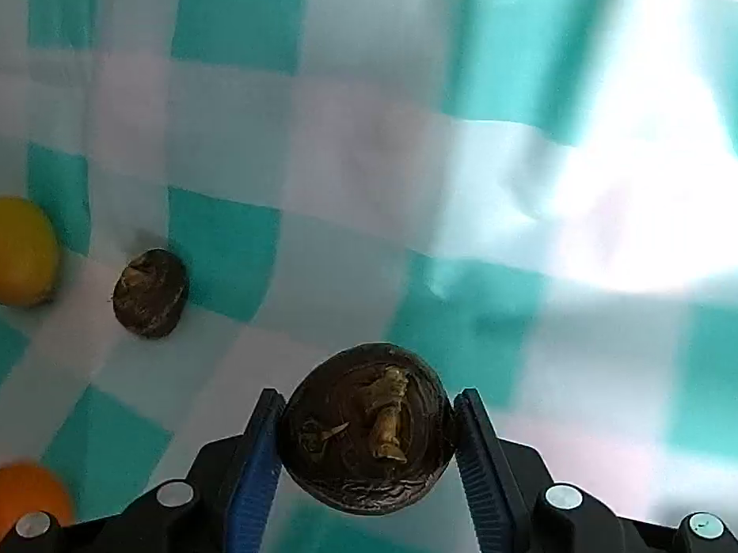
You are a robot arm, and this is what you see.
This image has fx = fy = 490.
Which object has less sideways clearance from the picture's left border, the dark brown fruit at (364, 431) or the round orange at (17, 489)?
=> The round orange
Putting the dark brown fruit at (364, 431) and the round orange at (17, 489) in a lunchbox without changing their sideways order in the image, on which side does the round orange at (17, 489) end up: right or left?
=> Left
